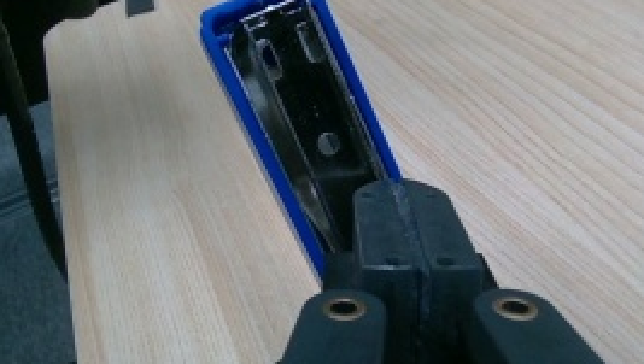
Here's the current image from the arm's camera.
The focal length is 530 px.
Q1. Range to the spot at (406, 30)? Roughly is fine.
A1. 12 inches.

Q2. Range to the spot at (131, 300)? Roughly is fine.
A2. 8 inches.

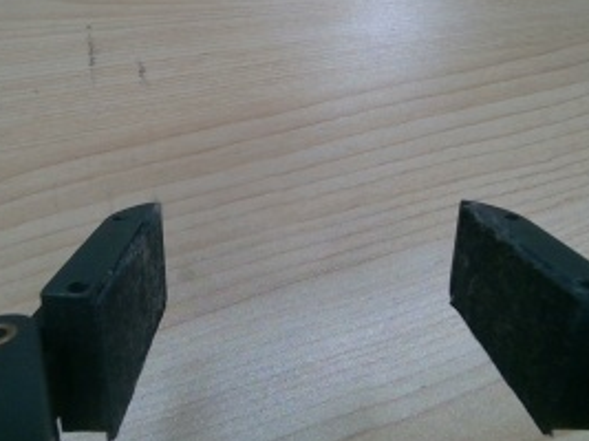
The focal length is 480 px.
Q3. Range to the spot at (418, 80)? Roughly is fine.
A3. 9 inches.

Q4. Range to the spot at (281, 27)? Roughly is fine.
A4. 9 inches.

